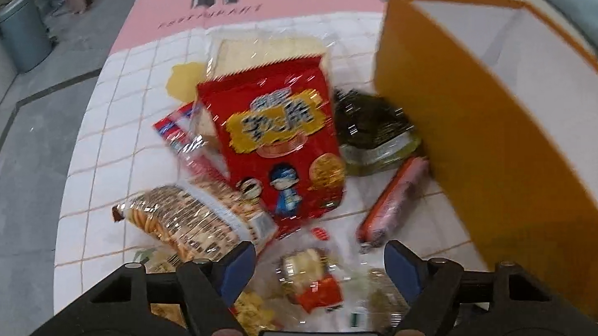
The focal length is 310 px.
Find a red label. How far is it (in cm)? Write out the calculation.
Position in the image: (318, 290)
Opposite edges: (302, 308), (339, 285)
Size in pixels = sqrt((339 - 302)^2 + (308 - 285)^2) = 44 px
True size: about 2.4 cm
Depth = focal length * true size / size in pixels = 310 * 2.4 / 44 = 16.9 cm
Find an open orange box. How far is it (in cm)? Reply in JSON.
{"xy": [484, 153], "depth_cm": 18.6}
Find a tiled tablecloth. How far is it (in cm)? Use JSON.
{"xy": [122, 128], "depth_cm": 27.1}
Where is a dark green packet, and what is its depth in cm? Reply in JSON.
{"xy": [372, 133], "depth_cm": 26.7}
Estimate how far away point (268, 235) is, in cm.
19.5
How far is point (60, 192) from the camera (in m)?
0.667
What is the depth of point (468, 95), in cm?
18.5
